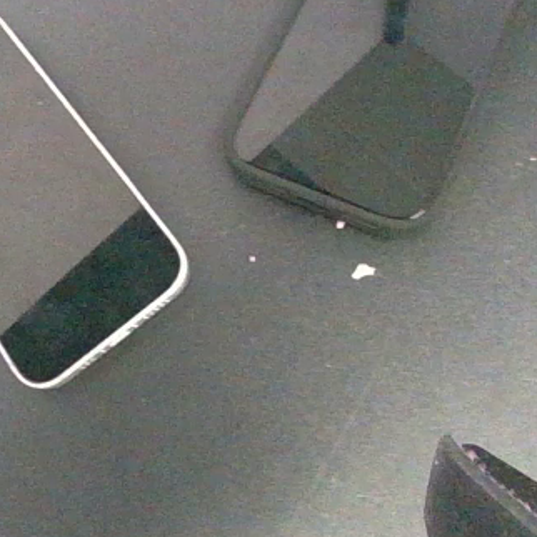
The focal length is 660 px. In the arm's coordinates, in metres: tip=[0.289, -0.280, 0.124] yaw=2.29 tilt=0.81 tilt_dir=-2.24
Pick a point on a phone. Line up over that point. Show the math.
Phone: at (59, 255)
Spot straight below the gripper: (258, 484)
Error right in the picture ~ -0.068 m
Error up in the picture ~ 0.076 m
Picture right, in the arm's axes = (cos(yaw), sin(yaw)) = (cos(2.29), sin(2.29)) = (-0.659, 0.752)
Picture up, in the arm's axes = (-sin(yaw), cos(yaw)) = (-0.752, -0.659)
Move = error right * picture right + error up * picture up = -0.068 * (-0.659, 0.752) + 0.076 * (-0.752, -0.659) = (-0.012, -0.101) m
New position = tip + move = (0.289, -0.280) + (-0.012, -0.101) = (0.277, -0.381) m
Distance to move = sqrt((-0.012)**2 + (-0.101)**2) = 0.102 m
Lined up before moving (within 0.02 m)? 0.102 >= 0.02, so no
